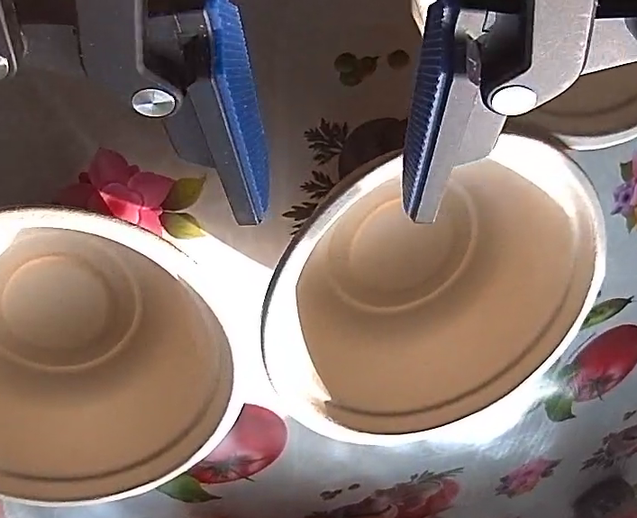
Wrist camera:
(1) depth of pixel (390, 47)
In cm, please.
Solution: 18.2 centimeters
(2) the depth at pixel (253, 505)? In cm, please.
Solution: 31.1 centimeters
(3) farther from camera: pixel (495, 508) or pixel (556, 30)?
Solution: pixel (495, 508)
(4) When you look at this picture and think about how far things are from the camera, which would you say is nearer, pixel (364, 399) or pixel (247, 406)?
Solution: pixel (364, 399)
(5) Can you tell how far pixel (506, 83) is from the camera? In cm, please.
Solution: 7.7 centimeters
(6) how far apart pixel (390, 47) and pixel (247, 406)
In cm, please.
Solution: 17.5 centimeters
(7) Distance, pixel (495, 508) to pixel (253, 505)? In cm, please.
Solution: 22.1 centimeters
